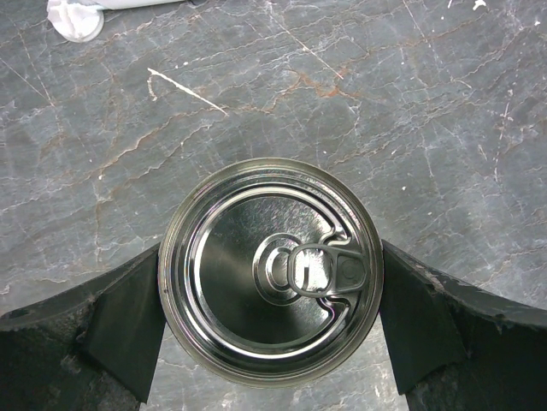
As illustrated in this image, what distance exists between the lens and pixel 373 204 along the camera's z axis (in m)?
0.240

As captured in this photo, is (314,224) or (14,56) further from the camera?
(14,56)

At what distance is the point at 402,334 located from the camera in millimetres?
108

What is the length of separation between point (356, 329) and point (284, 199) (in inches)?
2.18

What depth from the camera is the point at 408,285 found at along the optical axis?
4.06 inches

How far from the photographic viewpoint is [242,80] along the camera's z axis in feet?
0.804

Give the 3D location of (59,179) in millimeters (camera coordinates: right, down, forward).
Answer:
(-158, -18, 238)

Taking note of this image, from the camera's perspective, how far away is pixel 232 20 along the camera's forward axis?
248 mm

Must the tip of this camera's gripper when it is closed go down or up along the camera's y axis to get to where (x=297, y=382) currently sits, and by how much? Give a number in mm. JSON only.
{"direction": "down", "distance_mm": 45}

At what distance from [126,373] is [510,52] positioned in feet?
1.032

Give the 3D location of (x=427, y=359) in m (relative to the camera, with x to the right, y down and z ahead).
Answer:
(0.041, 0.042, 0.091)

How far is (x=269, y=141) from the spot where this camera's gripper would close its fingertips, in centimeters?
11.4

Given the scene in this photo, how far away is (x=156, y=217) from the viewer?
9.34 inches

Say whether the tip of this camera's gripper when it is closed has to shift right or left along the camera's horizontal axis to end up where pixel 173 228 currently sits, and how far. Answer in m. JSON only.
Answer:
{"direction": "left", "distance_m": 0.036}

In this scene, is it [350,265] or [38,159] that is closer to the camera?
[350,265]

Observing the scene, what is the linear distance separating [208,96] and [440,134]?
17.3 centimetres

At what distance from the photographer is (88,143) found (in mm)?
240

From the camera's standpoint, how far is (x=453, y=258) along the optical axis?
0.781 ft

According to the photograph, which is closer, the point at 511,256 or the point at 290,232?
the point at 290,232

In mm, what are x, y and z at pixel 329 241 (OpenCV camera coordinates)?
(20, 14, 129)

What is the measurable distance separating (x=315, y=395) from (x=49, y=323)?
0.683ft

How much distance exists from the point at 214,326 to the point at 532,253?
23.9 cm

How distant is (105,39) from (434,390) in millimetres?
289

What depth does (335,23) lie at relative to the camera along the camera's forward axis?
24.9cm

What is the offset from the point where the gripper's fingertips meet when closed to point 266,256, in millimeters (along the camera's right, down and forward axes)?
(-2, 0, -22)
